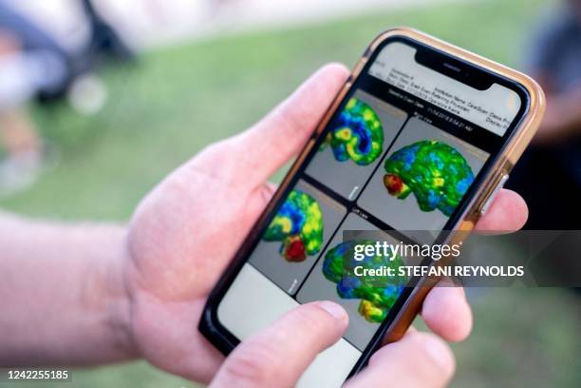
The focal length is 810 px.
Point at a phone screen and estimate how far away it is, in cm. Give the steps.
Position in the image: (374, 186)
Opposite edges: (243, 338), (468, 67)
Size in the image = sqrt((468 - 243)^2 + (338 - 67)^2) = 352 px
True size ≈ 14.9 cm
Distance from the camera = focal length * true size / size in the image = 810 * 14.9 / 352 = 34.3 cm
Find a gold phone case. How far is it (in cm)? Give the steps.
Position in the image: (486, 184)
Opposite edges: (386, 341), (477, 56)
Size in the image = sqrt((477 - 386)^2 + (341 - 56)^2) = 299 px
True size ≈ 11.8 cm
Distance from the camera = focal length * true size / size in the image = 810 * 11.8 / 299 = 32.0 cm
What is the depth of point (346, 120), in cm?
36.0
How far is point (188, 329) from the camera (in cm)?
36.3
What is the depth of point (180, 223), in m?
0.37
